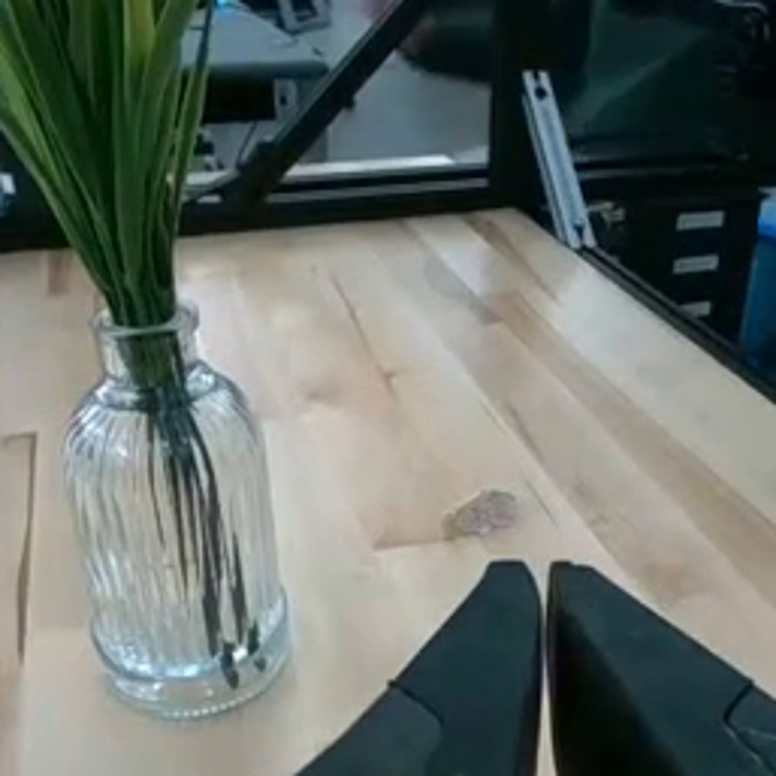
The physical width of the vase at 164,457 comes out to 2.3 in.
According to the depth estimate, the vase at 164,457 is 11.0 in from the camera.
